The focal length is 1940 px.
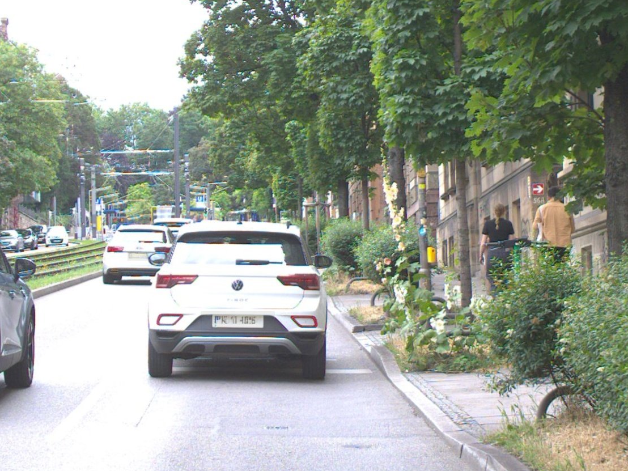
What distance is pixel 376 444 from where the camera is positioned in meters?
13.8

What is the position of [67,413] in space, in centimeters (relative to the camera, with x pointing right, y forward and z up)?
(-200, 1573, -144)

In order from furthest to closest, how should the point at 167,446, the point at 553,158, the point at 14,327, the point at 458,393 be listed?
the point at 458,393 → the point at 14,327 → the point at 167,446 → the point at 553,158

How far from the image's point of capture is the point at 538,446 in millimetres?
11517

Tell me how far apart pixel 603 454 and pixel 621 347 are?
2.76 m

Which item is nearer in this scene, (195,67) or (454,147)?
(454,147)

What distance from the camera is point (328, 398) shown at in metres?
17.3

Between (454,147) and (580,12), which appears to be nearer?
(580,12)

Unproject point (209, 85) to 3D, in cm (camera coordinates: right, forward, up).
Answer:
(-246, 4573, 350)

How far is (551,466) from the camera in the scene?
35.3 ft

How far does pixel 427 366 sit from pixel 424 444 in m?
5.87

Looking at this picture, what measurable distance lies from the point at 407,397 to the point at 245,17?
29508mm

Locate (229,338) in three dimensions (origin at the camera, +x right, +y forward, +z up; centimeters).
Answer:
(-79, 1817, -95)

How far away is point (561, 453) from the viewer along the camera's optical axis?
36.4ft

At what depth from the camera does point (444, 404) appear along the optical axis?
16219mm

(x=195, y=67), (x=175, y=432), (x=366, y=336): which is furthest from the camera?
(x=195, y=67)

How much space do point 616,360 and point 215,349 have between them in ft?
32.8

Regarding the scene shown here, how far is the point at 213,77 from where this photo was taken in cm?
4731

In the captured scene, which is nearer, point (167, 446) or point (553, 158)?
point (553, 158)

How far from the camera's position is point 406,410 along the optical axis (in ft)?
53.7

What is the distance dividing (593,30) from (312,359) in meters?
8.35

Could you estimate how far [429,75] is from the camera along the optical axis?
20.4 meters

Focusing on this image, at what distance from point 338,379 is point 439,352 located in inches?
61.2
